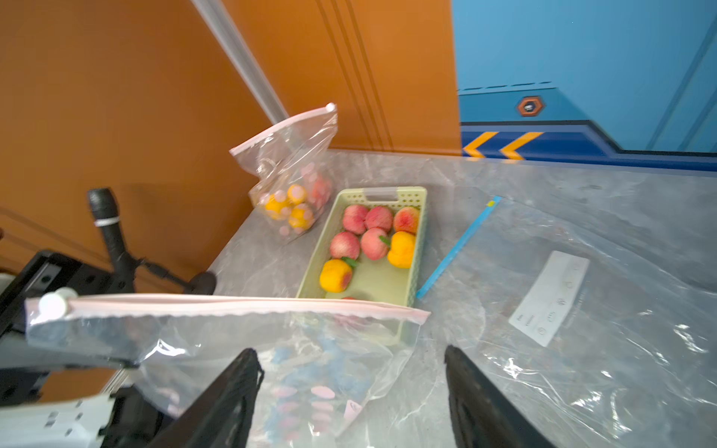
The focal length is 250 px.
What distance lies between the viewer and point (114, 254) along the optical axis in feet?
1.780

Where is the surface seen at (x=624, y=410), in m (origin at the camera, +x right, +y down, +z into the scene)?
(0.332, 0.216, 0.304)

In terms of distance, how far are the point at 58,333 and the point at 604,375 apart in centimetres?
56.4

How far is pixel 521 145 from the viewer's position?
1.851ft

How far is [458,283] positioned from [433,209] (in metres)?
0.175

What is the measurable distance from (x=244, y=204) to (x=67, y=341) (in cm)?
73.1

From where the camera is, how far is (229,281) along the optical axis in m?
0.704

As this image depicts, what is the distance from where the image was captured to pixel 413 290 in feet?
1.535

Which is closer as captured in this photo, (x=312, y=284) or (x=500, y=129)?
(x=312, y=284)

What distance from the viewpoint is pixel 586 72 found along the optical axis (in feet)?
1.377

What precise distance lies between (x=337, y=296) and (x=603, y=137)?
0.593 meters

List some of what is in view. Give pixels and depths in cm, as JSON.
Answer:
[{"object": "white slider", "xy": [54, 306], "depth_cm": 16.4}, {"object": "pale green basket", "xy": [422, 210], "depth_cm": 49.8}, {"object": "peaches", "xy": [355, 217], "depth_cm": 57.9}, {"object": "blue zipper strip", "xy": [454, 252], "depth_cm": 49.5}]

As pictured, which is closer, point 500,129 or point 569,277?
point 569,277

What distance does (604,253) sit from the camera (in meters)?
0.402

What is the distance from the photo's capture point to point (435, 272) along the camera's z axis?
48.8 centimetres

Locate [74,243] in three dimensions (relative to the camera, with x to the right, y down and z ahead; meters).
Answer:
(-0.619, 0.052, 0.563)

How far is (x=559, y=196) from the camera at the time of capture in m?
0.484

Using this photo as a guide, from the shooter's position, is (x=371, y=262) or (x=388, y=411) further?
(x=371, y=262)
